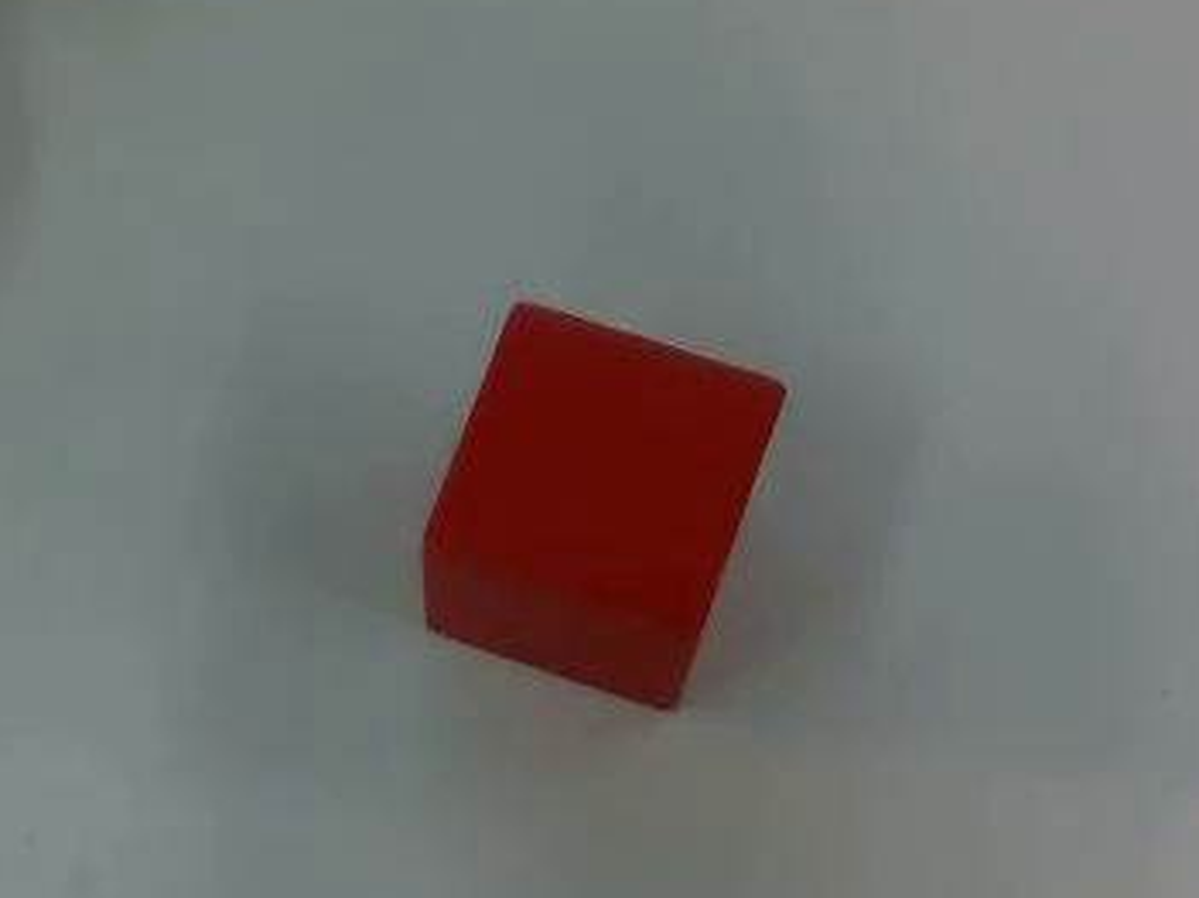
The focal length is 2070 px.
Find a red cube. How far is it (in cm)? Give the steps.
Pixel: (609, 459)
Edges: (536, 663), (648, 340)
Span in the image = √((648 − 536)² + (663 − 340)²) = 342 px
True span ≈ 6.1 cm
Depth = focal length × true span / span in the image = 2070 × 6.1 / 342 = 36.9 cm
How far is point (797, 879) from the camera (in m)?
0.373
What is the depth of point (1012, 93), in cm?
41.7
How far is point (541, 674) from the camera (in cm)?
38.5
